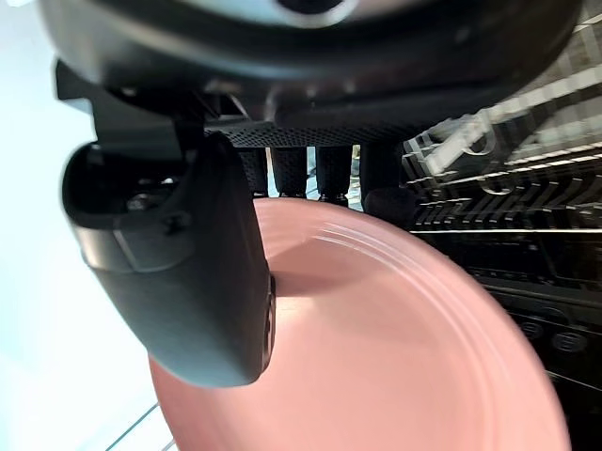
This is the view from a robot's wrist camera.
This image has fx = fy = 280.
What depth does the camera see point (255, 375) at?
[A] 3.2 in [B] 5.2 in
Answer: A
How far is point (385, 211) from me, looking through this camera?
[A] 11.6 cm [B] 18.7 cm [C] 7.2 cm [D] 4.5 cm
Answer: A
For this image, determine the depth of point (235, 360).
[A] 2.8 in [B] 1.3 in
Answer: A
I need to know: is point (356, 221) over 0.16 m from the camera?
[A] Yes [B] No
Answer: B
